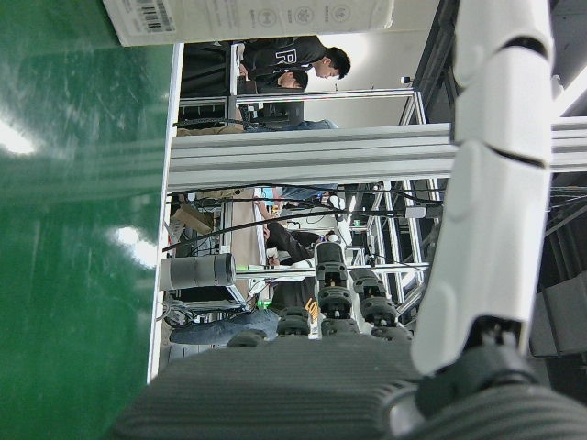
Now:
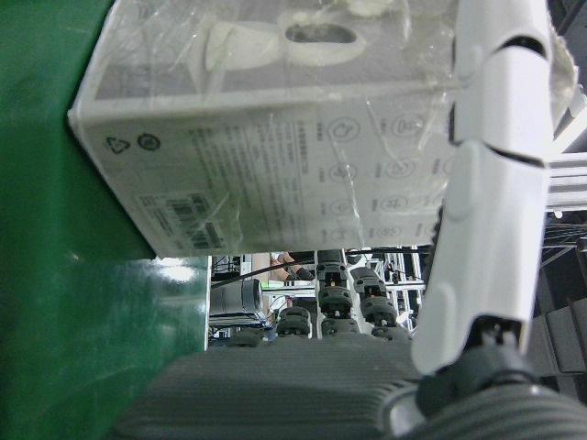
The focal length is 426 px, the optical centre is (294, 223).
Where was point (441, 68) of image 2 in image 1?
out of view
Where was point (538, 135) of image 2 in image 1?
on the gripper
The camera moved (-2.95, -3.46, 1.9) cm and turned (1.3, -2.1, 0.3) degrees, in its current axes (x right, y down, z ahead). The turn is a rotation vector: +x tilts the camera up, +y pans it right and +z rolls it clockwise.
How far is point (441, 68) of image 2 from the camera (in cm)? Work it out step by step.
Match in image 1: out of view, so can't triangulate
Depth: about 10.7 cm
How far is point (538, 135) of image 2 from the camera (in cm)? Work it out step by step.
Match in image 1: it moves with the camera, so can't triangulate
Depth: about 7.2 cm
